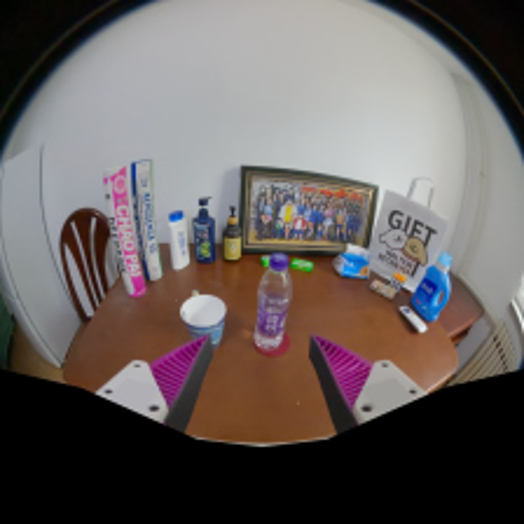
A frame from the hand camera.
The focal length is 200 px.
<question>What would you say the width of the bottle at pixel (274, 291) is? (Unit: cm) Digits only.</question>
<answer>5.6</answer>
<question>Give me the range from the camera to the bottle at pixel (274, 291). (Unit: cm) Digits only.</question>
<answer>35.7</answer>
